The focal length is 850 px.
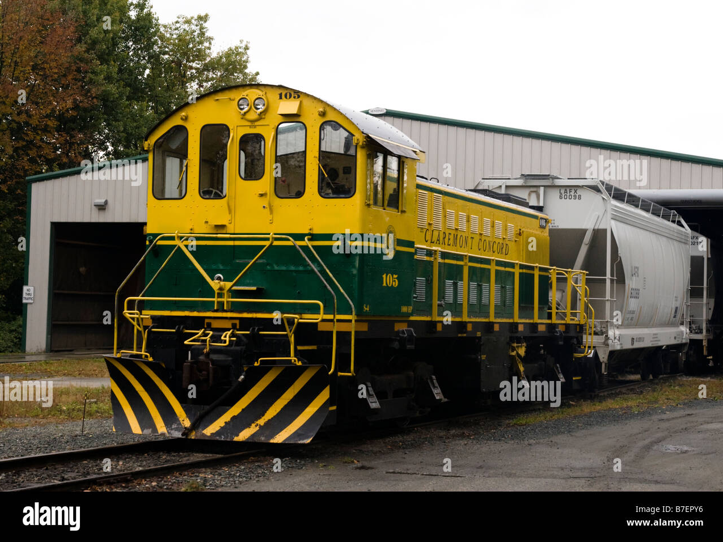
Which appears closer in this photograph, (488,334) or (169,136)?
(169,136)

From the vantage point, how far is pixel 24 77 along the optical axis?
36149 millimetres

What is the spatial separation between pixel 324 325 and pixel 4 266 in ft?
101

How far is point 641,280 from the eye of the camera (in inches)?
764

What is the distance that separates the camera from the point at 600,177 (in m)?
27.4

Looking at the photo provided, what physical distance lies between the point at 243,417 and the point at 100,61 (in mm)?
36918

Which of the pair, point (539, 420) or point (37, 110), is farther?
point (37, 110)

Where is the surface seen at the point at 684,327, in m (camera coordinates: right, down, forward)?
(9.25, 1.61, 24.19)

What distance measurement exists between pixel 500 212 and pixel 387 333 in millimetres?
5029

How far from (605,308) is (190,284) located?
10340 mm

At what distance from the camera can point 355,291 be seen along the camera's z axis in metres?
9.86

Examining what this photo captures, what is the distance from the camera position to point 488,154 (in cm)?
2771

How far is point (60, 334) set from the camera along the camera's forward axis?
30.7 m

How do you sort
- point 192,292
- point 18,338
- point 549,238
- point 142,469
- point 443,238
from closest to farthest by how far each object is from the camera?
1. point 142,469
2. point 192,292
3. point 443,238
4. point 549,238
5. point 18,338

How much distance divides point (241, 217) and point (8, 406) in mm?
6587

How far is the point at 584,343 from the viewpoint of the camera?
17.2 metres

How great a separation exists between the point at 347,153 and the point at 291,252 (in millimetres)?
1349

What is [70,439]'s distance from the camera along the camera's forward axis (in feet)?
36.7

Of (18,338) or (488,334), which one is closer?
(488,334)

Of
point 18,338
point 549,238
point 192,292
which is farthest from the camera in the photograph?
point 18,338

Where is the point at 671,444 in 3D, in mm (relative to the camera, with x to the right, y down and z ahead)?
(4065, 2278, 11079)

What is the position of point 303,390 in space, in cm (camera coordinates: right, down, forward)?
(-65, 133, 946)

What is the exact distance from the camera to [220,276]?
402 inches
